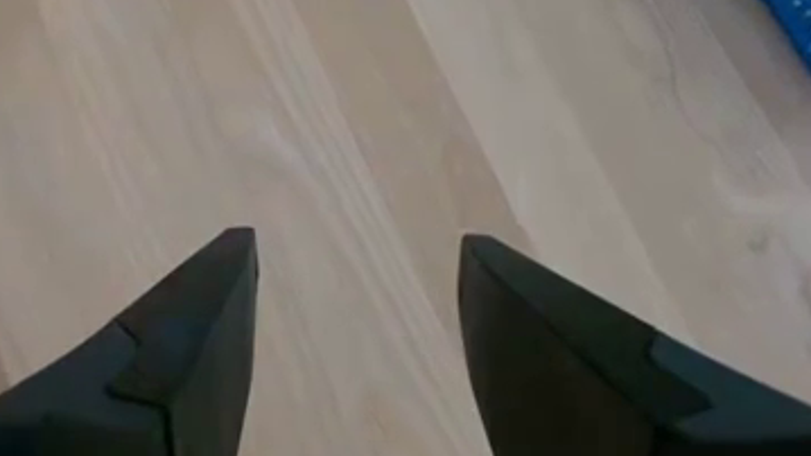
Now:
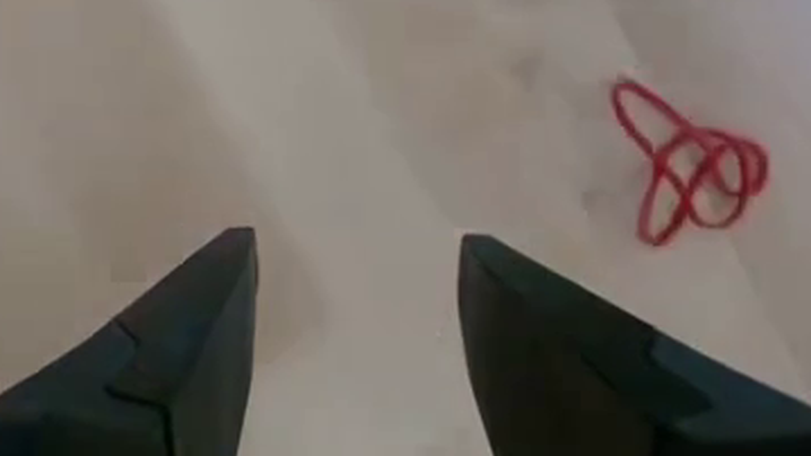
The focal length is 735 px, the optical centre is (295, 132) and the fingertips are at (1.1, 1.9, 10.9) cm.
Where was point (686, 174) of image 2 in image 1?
out of view
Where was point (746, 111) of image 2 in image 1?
out of view
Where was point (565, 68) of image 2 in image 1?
[794, 250]
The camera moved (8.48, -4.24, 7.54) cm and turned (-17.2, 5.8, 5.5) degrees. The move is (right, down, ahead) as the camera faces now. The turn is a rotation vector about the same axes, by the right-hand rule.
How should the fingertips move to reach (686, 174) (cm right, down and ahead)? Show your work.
In image 1: out of view, so can't triangulate
Depth by eye ≈ 25.6 cm
Right of the camera = (x - centre x) * depth / focal length = (686 - 295) * 25.6 / 735 = 13.6 cm
Down from the camera = (y - centre y) * depth / focal length = (174 - 132) * 25.6 / 735 = 1.5 cm
From the fingertips = (right, down, depth) - fingertips = (13.6, 1.5, 25.6) - (1.1, 1.9, 10.9) = (12.5, -0.4, 14.7) cm
Is that point where the fingertips would close? no
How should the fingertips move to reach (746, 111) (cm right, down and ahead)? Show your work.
In image 1: out of view, so can't triangulate
Depth by eye ≈ 26.7 cm
Right of the camera = (x - centre x) * depth / focal length = (746 - 295) * 26.7 / 735 = 16.4 cm
Down from the camera = (y - centre y) * depth / focal length = (111 - 132) * 26.7 / 735 = -0.8 cm
From the fingertips = (right, down, depth) - fingertips = (16.4, -0.8, 26.7) - (1.1, 1.9, 10.9) = (15.3, -2.7, 15.8) cm
Is that point where the fingertips would close? no
